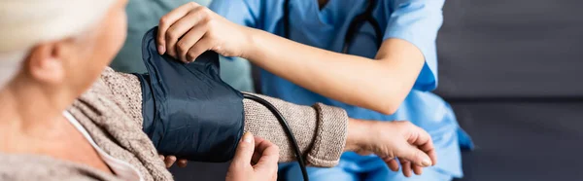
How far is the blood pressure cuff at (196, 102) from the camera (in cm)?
84.0
